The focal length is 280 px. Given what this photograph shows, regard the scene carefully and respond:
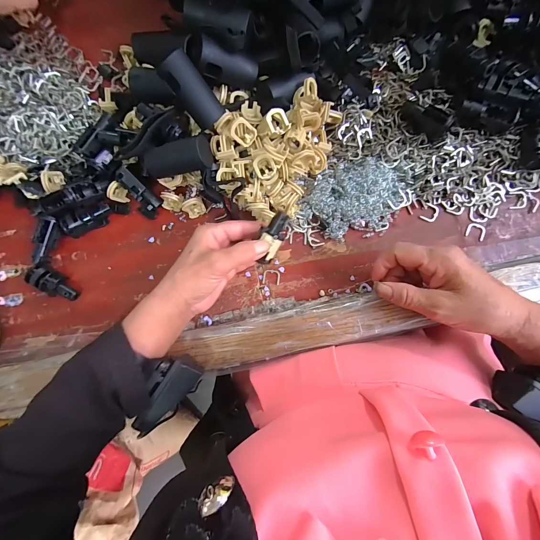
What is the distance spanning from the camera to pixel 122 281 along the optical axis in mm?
315

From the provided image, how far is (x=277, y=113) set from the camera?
27.7cm

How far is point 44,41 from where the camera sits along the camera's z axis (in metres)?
0.346

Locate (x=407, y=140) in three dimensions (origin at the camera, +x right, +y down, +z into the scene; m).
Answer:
(0.152, -0.143, 0.304)

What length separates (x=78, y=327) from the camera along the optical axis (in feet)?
1.015

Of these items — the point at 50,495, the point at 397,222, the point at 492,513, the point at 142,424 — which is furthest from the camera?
the point at 397,222

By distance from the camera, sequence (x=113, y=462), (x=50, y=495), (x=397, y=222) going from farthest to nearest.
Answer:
(x=113, y=462)
(x=397, y=222)
(x=50, y=495)

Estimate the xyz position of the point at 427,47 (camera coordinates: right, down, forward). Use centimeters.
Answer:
(17.8, -25.0, 31.0)

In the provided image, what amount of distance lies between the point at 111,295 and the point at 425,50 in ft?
1.474

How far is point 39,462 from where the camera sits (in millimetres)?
187

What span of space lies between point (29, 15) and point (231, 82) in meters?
0.299

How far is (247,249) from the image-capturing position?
243 mm

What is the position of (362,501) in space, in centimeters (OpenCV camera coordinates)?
(4.2, 10.5, 12.5)

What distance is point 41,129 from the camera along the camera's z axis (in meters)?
0.311

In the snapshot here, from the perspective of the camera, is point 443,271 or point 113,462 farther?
point 113,462

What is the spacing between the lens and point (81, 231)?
12.25 inches

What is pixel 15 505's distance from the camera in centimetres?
17.1

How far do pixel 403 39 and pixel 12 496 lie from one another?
538 millimetres

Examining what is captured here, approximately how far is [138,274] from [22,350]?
0.511 feet

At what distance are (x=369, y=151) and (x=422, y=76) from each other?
98 mm

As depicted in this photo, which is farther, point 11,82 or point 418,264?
point 11,82

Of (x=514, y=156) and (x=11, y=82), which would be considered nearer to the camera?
(x=514, y=156)

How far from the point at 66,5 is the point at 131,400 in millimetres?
486
